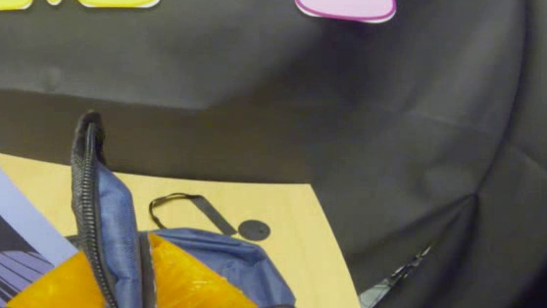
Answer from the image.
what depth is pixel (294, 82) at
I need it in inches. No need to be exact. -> The camera is 20 in from pixel (294, 82).
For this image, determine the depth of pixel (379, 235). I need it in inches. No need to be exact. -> It's roughly 28 in from the lens.
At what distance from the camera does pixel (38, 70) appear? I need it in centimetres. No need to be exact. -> The camera is 41 cm from pixel (38, 70).
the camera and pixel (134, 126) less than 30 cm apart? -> No
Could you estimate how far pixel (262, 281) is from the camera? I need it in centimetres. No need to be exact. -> I'd say 34 cm.
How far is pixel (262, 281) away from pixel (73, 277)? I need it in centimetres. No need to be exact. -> I'd say 28 cm.
